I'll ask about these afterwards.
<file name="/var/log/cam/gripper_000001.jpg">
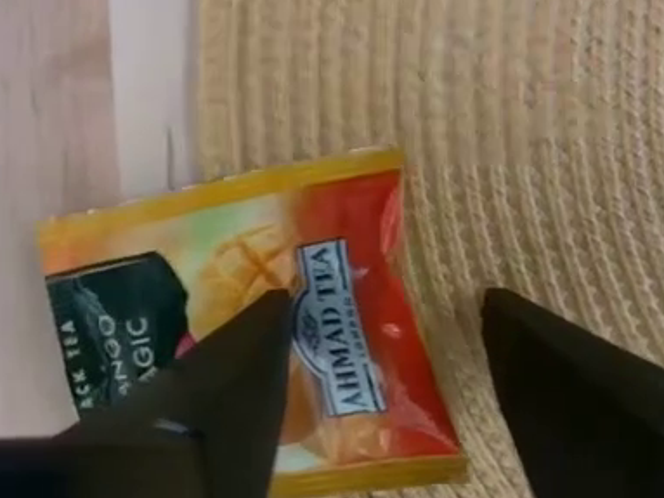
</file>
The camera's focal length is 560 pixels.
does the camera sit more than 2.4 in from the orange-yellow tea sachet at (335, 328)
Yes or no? yes
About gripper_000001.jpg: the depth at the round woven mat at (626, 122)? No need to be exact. 4 in
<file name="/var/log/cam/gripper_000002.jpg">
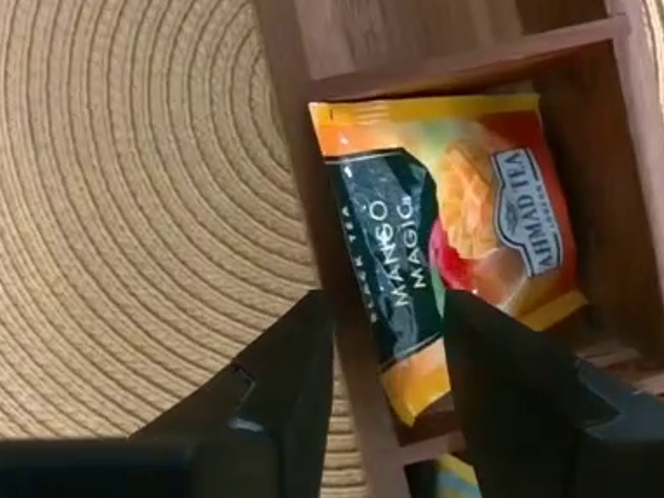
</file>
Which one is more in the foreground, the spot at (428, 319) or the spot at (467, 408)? the spot at (467, 408)
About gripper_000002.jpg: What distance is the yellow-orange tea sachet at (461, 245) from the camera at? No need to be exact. 5 in
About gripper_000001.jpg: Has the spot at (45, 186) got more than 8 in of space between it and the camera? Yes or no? no
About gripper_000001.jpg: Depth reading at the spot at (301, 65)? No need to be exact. 4 in
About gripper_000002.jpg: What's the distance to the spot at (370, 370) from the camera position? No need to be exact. 5 in
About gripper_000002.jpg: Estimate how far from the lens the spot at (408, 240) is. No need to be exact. 5 in
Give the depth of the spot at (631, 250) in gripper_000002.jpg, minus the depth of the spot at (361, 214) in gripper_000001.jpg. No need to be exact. 1 in
